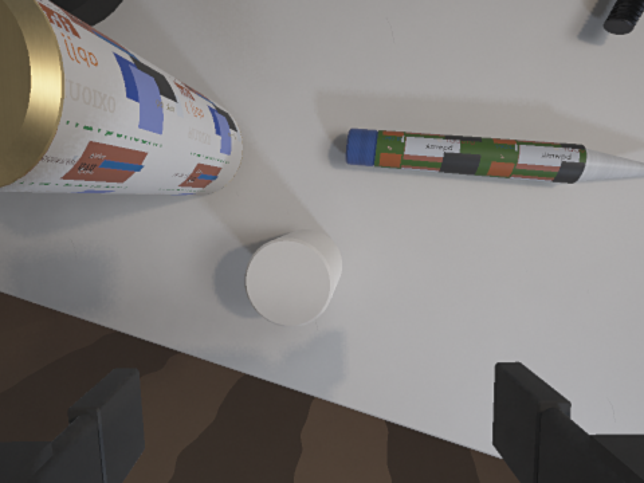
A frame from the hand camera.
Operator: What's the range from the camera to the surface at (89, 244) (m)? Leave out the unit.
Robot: 0.233
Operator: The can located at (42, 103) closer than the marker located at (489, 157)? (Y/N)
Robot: Y
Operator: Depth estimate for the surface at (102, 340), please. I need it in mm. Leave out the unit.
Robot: 612
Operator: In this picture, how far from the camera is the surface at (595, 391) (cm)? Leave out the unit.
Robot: 20.4
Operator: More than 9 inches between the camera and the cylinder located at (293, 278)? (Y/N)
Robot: N
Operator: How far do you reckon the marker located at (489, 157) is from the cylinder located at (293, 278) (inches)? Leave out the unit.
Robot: 4.2
